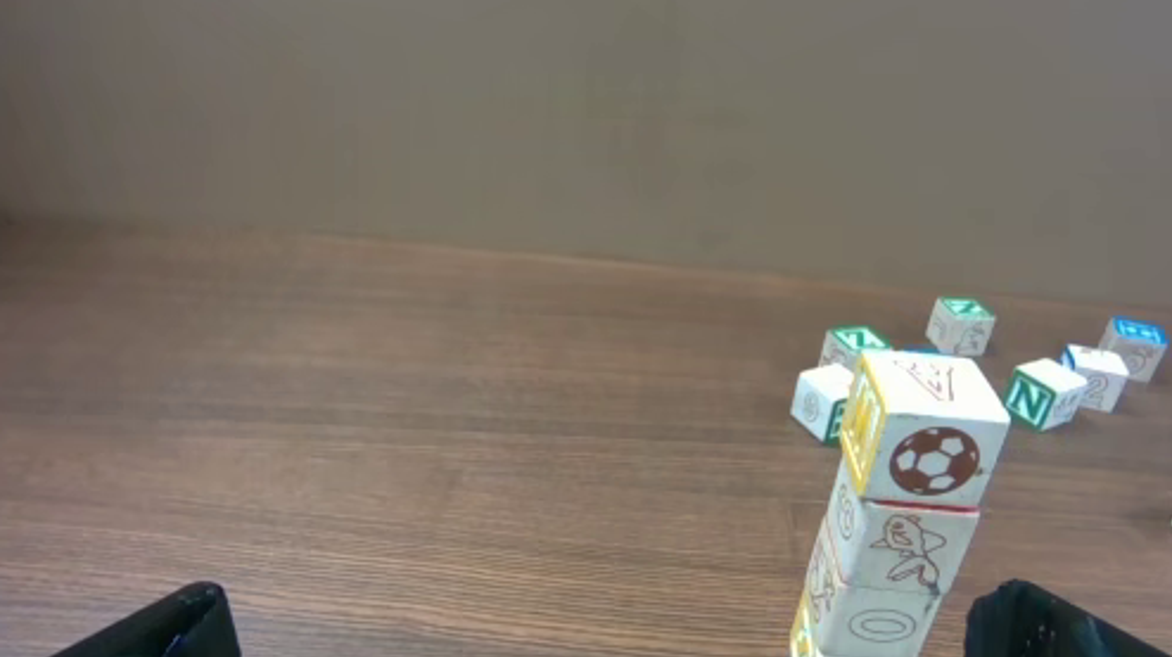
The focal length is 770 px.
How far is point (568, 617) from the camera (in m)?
0.307
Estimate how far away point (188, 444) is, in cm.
38.2
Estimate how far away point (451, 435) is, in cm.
40.6
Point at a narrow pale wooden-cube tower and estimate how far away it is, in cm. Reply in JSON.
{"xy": [924, 418], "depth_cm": 18.6}
